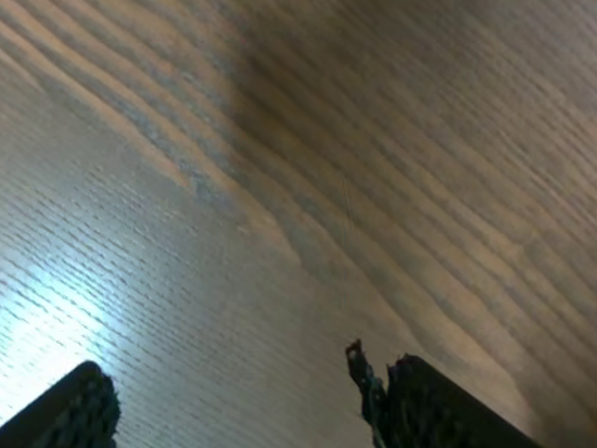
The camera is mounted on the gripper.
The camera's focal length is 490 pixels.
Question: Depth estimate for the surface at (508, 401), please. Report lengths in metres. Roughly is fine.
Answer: 0.26 m from the camera.

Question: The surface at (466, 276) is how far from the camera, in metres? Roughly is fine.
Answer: Roughly 0.25 m from the viewpoint.

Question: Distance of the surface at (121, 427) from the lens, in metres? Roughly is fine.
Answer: It's 0.22 m away.

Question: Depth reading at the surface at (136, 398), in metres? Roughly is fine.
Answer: It's about 0.22 m away.

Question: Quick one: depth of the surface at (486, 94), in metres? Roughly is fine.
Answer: 0.23 m.

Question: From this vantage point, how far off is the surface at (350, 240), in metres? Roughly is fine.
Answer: I'd say 0.23 m.

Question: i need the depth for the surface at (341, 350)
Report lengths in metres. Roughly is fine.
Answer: Roughly 0.24 m from the viewpoint.

